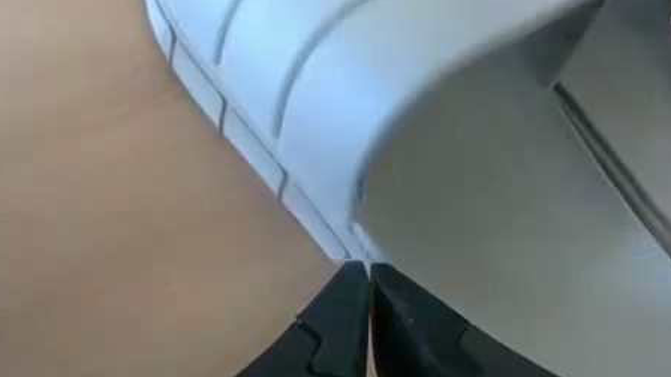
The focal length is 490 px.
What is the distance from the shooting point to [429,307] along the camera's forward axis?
0.266 ft

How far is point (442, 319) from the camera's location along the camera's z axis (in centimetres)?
7.6

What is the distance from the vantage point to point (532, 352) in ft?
0.425

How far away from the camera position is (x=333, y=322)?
0.243 feet

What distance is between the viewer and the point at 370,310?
0.089m

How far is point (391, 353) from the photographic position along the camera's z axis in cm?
8.3
